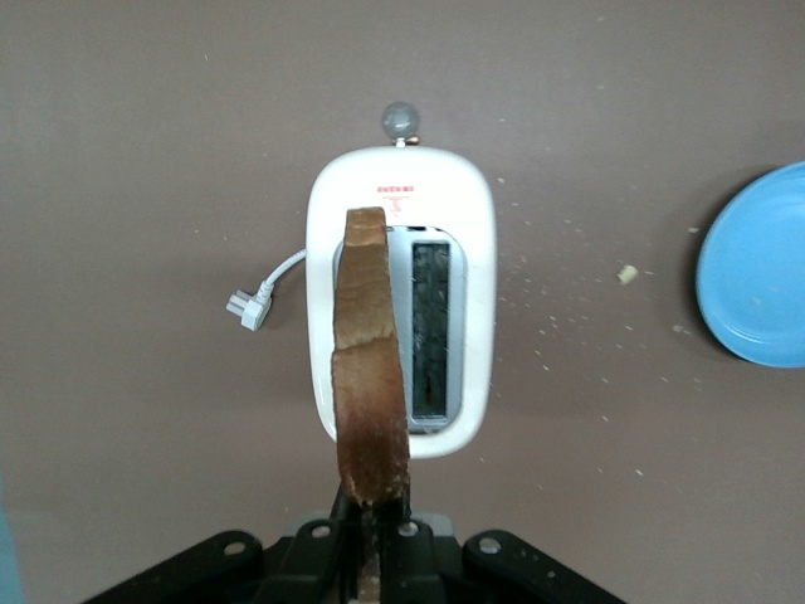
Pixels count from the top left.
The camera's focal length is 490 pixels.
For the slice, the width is two centimetres.
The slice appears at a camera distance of fourteen centimetres.
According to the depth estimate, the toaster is thirty-three centimetres from the camera.
